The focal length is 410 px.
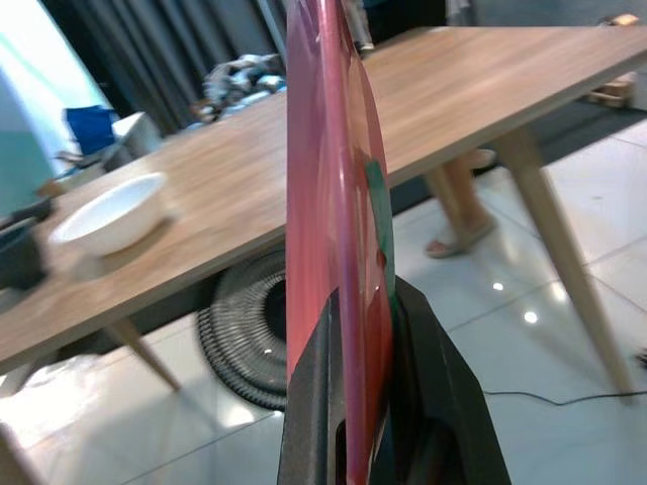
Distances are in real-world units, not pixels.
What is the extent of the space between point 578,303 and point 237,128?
0.731 meters

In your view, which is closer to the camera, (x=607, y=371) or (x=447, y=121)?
(x=447, y=121)

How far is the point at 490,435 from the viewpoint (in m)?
0.064

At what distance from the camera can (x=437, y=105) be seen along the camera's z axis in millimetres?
553

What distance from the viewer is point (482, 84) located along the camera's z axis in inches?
21.75

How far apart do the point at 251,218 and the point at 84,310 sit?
8.38 inches

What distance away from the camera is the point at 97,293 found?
477 millimetres

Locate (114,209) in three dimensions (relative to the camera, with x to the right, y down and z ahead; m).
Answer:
(-0.291, -0.037, 0.569)

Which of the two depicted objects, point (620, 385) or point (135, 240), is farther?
point (620, 385)

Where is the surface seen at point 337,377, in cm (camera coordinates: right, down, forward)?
(0.2, 2.4, 6.8)

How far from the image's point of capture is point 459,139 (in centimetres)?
45.2

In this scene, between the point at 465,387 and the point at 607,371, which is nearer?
the point at 465,387

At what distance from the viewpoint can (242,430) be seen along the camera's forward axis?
1050 mm

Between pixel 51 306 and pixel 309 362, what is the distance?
1.752 ft

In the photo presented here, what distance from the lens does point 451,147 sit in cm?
45.3

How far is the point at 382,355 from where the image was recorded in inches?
2.90
